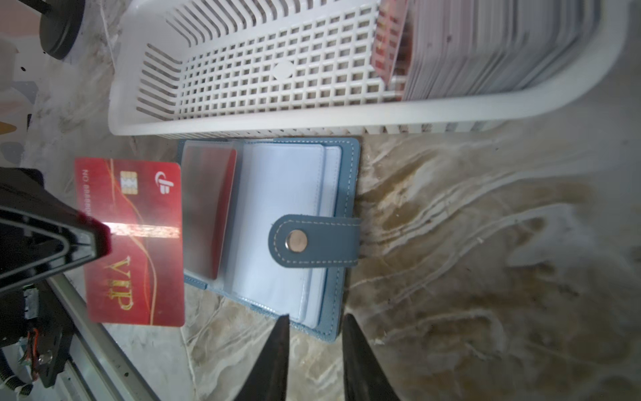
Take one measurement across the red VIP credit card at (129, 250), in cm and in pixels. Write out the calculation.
Real span ≈ 8.6 cm
Edge pixels: (127, 159), (132, 324)
Apparent span = √((132 - 127)² + (324 - 159)²) = 165 px
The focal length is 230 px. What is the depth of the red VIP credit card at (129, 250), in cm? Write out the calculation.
Depth = focal length · real span / apparent span = 230 · 8.6 / 165 = 12.0 cm
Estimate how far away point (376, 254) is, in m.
0.117
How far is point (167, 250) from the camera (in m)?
0.124
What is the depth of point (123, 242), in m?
0.122
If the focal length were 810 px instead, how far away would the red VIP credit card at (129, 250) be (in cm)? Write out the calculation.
Depth = focal length · real span / apparent span = 810 · 8.6 / 165 = 42.2 cm
